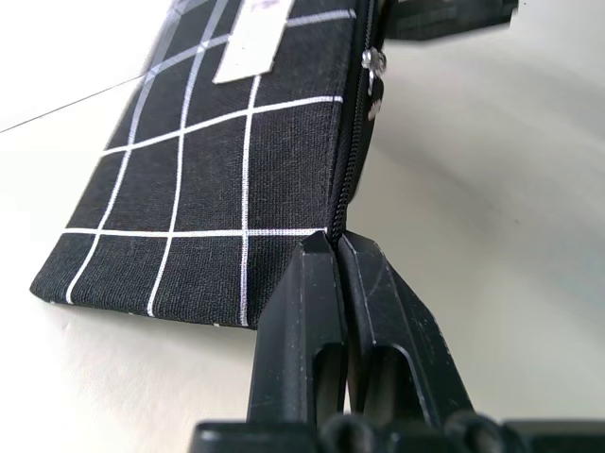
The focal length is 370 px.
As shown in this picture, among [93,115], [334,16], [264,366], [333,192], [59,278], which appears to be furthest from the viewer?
[93,115]

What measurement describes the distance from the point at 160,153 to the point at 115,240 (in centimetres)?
4.4

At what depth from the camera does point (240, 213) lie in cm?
12.5

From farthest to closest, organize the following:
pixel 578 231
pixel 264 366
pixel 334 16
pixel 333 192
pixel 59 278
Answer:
pixel 578 231, pixel 59 278, pixel 334 16, pixel 333 192, pixel 264 366

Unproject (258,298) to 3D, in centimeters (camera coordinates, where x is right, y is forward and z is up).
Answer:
(-1.3, 11.4, -2.1)

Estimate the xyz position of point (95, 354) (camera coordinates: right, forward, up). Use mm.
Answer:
(-77, 136, -47)

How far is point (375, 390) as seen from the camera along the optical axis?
6.4cm

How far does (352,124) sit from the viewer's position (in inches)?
4.51

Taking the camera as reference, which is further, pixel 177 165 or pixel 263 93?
pixel 177 165

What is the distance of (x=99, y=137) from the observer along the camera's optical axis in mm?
187

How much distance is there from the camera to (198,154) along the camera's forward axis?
0.488ft

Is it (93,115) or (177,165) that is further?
(93,115)

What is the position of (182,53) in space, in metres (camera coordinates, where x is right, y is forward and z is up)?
(-0.058, 0.180, 0.086)

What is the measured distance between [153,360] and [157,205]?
0.202 feet

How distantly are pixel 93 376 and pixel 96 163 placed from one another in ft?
0.327

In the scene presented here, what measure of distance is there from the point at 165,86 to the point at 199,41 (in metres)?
0.028

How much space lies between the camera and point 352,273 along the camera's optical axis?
74 mm

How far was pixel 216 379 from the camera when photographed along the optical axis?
0.136m

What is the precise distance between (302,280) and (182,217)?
89 millimetres

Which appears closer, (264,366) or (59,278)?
(264,366)

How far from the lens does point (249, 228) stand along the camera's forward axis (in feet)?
0.396

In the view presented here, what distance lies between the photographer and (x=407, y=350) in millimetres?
60
